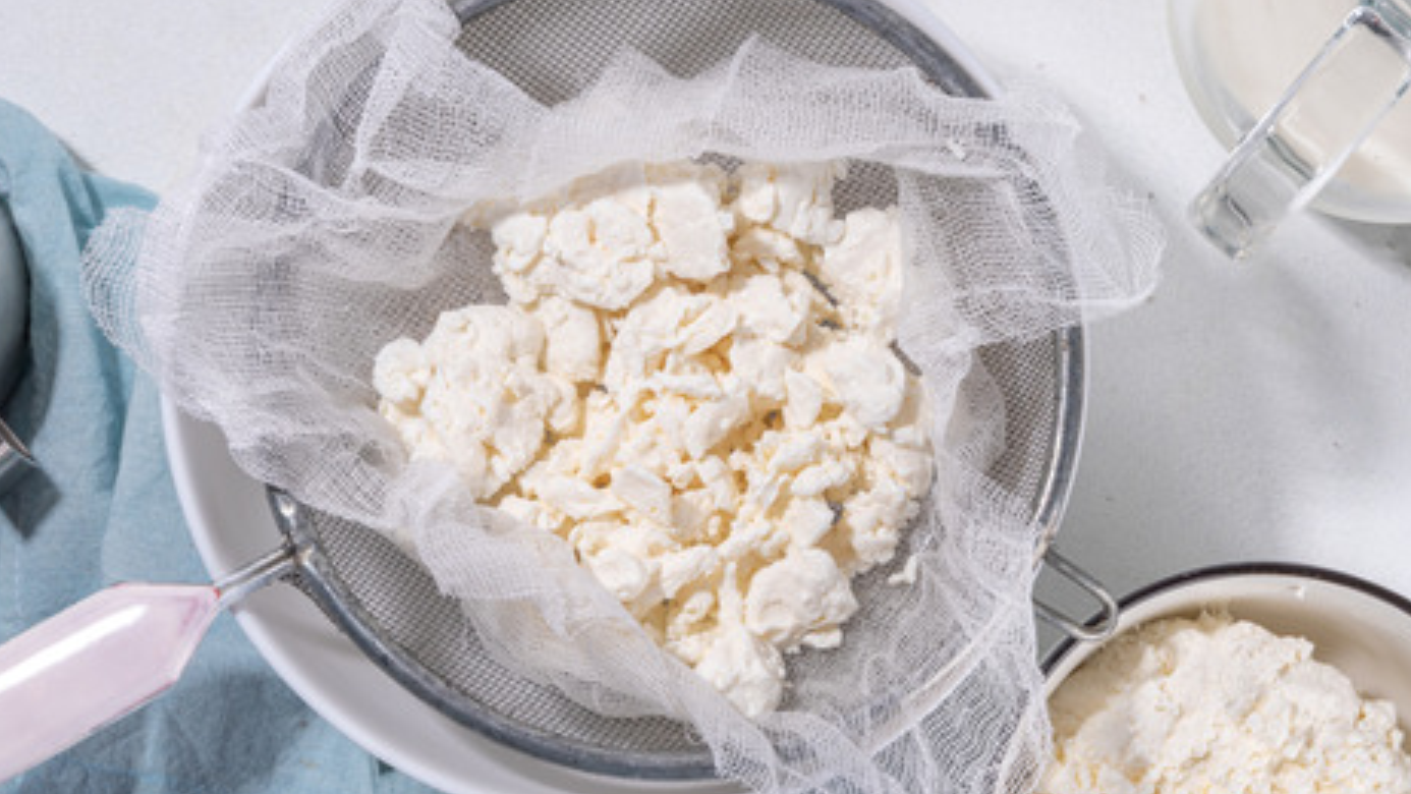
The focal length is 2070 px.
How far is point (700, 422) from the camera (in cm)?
43.6
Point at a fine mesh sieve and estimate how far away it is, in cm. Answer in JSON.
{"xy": [563, 62], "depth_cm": 46.9}
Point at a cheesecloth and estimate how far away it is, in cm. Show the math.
Position in the image: (395, 258)
Edges: (230, 120), (1036, 661)
Apparent span = √((1036 - 230)² + (661 - 120)²) = 971 px
Actual span ≈ 20.9 cm
Distance = focal length × actual span / apparent span = 2070 × 20.9 / 971 = 44.6 cm
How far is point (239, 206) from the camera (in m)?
0.44
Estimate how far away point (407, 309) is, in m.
0.48
